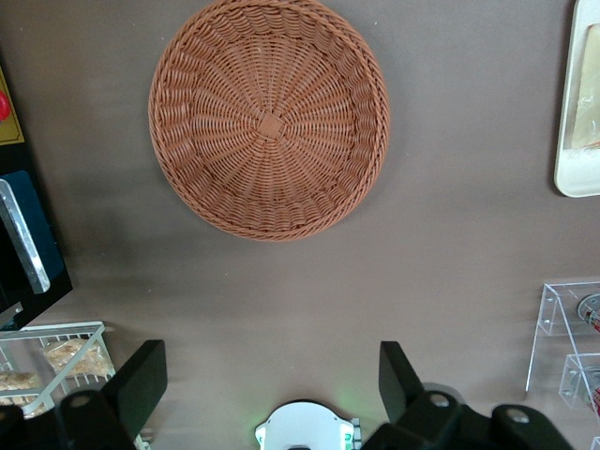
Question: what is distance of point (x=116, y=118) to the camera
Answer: 19.5 inches

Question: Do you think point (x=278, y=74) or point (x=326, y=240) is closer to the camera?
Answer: Point (x=278, y=74)

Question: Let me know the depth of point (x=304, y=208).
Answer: 19.9 inches

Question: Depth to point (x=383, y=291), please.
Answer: 22.8 inches

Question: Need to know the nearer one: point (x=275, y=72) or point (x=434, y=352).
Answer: Point (x=275, y=72)

